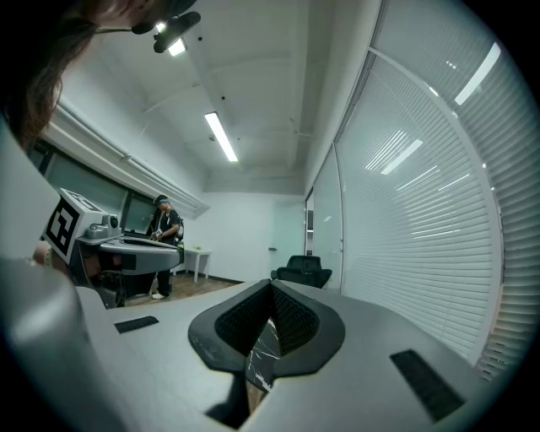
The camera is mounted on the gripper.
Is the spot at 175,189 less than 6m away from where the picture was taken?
yes

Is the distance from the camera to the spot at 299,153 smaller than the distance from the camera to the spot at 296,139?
no

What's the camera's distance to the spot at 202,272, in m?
2.97m

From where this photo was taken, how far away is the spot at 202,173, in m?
3.39m

